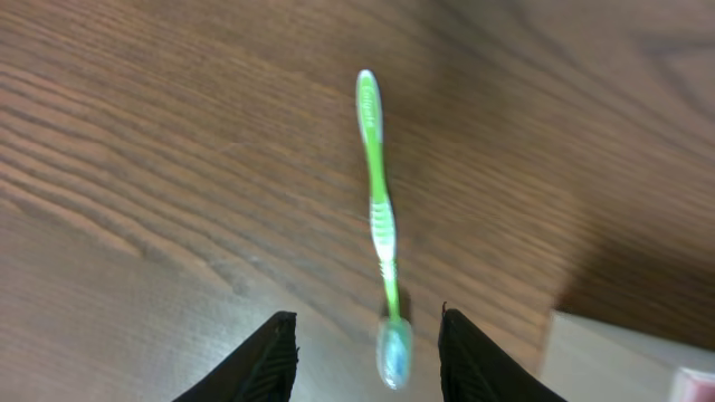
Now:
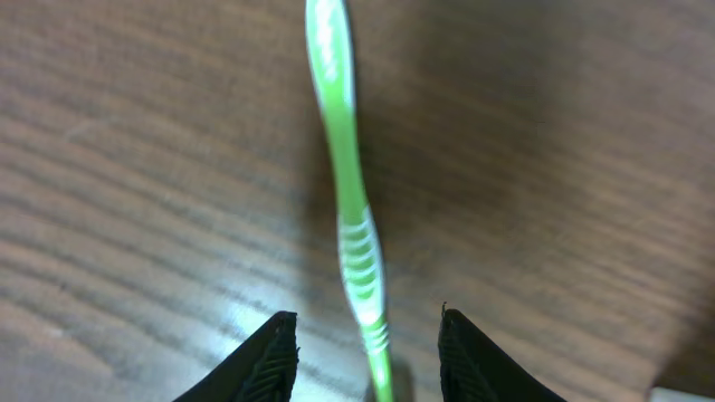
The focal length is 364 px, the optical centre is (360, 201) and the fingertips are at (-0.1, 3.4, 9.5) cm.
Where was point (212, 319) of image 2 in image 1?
[294, 261]
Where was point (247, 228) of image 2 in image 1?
[318, 207]
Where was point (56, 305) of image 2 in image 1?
[204, 247]
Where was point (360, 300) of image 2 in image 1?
[381, 245]
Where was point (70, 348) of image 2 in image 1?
[209, 274]
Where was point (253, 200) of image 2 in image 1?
[322, 191]
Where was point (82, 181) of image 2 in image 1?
[226, 177]
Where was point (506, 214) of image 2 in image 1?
[464, 205]
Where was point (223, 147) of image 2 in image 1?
[307, 161]
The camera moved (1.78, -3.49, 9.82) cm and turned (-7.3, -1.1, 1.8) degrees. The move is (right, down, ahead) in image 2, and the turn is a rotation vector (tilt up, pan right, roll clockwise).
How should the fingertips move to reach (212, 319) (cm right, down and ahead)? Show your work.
Same point in image 1: (294, 261)
Lens distortion: small
With the camera's turn undone = (294, 261) rotated by (7.3, 1.1, -1.8) degrees = (303, 216)
Parallax in y = 216 - 319 = -103 px
Pixels from centre = 216 - 201 = 15 px
Depth = (focal length × move down - pixels from centre × move ahead) / parallax = (364 × (-3.49) - 15 × 9.82) / (-103) = (-1270.36 - 147.3) / (-103) = -1417.66 / (-103) = 13.8 cm
Right of the camera = (x - centre x) × depth / focal length = (212 - 360) × 13.8 / 364 = -5.6 cm
Down from the camera = (y - centre y) × depth / focal length = (319 - 201) × 13.8 / 364 = 4.5 cm
From the fingertips = (right, down, depth) - fingertips = (-5.6, 4.5, 13.8) - (-0.1, 3.4, 9.5) = (-5.5, 1.1, 4.3) cm
Between the fingers? no
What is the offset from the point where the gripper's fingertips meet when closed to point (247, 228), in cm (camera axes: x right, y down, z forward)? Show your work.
Same point in image 1: (318, 207)
Lens distortion: small
With the camera's turn undone = (318, 207) rotated by (7.3, 1.1, -1.8) degrees = (324, 162)
Parallax in x = 324 - 247 = 77 px
Pixels from centre = 324 - 360 = -36 px
Depth = (focal length × move right - pixels from centre × move ahead) / parallax = (364 × 1.78 - (-36) × 9.82) / 77 = (647.92 - (-353.52)) / 77 = 1001.44 / 77 = 13.0 cm
Right of the camera = (x - centre x) × depth / focal length = (247 - 360) × 13.0 / 364 = -4.0 cm
Down from the camera = (y - centre y) × depth / focal length = (228 - 201) × 13.0 / 364 = 1.0 cm
From the fingertips = (right, down, depth) - fingertips = (-4.0, 1.0, 13.0) - (-0.1, 3.4, 9.5) = (-3.9, -2.4, 3.5) cm
Between the fingers? no
